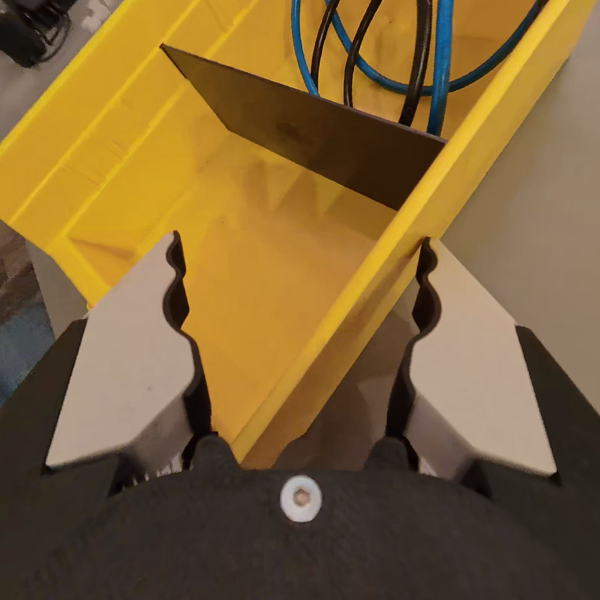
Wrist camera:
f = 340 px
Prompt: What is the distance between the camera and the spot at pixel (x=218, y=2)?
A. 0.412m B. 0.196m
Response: B. 0.196m

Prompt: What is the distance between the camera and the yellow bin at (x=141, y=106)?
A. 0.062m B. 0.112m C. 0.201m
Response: C. 0.201m

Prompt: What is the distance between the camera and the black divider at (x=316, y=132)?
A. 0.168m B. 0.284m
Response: A. 0.168m

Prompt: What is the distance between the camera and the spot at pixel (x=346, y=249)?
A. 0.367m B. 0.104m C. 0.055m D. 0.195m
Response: D. 0.195m

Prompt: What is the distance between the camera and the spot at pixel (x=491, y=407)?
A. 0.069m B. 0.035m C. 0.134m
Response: A. 0.069m

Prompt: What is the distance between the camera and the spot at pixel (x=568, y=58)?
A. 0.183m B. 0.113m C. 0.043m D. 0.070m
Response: A. 0.183m

